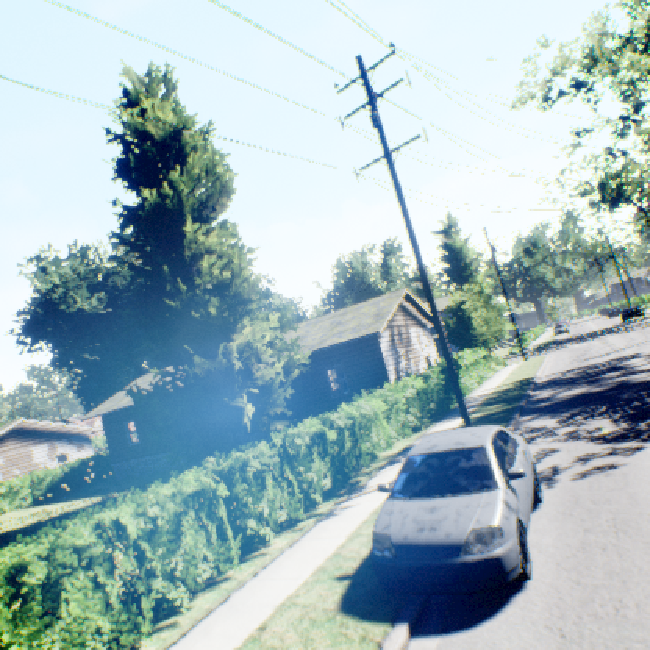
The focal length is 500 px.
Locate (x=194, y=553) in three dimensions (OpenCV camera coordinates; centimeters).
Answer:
(-225, 391, 815)

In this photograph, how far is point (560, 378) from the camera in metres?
27.0

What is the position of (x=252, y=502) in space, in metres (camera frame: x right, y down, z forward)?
(-1.56, 3.71, 10.18)

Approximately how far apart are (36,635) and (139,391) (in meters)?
16.0

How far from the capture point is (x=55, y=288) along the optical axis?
147ft

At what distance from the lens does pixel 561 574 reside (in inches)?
263

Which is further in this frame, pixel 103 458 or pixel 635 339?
pixel 635 339

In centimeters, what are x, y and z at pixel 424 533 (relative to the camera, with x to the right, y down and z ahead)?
(124, 271, 657)

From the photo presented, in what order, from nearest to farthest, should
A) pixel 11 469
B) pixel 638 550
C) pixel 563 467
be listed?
pixel 638 550, pixel 563 467, pixel 11 469

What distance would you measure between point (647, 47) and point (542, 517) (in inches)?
1158

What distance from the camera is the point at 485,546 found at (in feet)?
20.7

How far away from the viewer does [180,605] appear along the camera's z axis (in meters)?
8.24

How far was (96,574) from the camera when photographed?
683 centimetres

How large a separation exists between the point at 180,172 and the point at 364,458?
16896 mm

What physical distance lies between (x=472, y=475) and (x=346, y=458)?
7.39m

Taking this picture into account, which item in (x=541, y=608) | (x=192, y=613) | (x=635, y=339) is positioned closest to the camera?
(x=541, y=608)

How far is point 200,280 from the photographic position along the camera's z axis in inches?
873

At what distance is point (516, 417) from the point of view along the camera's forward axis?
18.4 metres

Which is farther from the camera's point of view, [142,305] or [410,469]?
[142,305]

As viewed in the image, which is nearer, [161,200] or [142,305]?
[142,305]

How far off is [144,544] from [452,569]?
463 cm

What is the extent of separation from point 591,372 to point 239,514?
22.0 meters

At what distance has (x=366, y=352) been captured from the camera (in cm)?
2430
